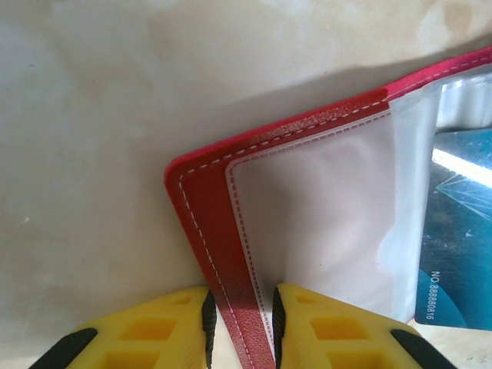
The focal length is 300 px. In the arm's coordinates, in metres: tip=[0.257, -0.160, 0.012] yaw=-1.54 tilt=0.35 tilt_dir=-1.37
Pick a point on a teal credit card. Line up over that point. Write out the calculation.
Teal credit card: pixel (458, 254)
Going straight down, the gripper lands at: (243, 297)
Gap right in the picture ≈ 0.073 m
Gap up in the picture ≈ 0.008 m
Picture right, in the arm's axes = (cos(yaw), sin(yaw)) = (cos(-1.54), sin(-1.54)) = (0.031, -1.000)
Picture up, in the arm's axes = (-sin(yaw), cos(yaw)) = (1.000, 0.031)
Move = gap right × picture right + gap up × picture up = 0.073 × (0.031, -1.000) + 0.008 × (1.000, 0.031) = (0.010, -0.073) m
Goal = tip + move = (0.257, -0.160) + (0.010, -0.073) = (0.267, -0.233) m
Length of the move = √(0.010² + (-0.073)²) = 0.074 m
Lined up already (within 0.02 m)? 0.074 ≥ 0.02, so no
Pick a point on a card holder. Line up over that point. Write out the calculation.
Card holder: pixel (219, 231)
Going straight down, the gripper lands at: (243, 297)
Gap right in the picture ≈ -0.008 m
Gap up in the picture ≈ 0.028 m
Picture right, in the arm's axes = (cos(yaw), sin(yaw)) = (cos(-1.54), sin(-1.54)) = (0.031, -1.000)
Picture up, in the arm's axes = (-sin(yaw), cos(yaw)) = (1.000, 0.031)
Move = gap right × picture right + gap up × picture up = -0.008 × (0.031, -1.000) + 0.028 × (1.000, 0.031) = (0.028, 0.009) m
Goal = tip + move = (0.257, -0.160) + (0.028, 0.009) = (0.285, -0.151) m
Length of the move = √(0.028² + 0.009²) = 0.029 m
Lined up already (within 0.02 m)? 0.029 ≥ 0.02, so no
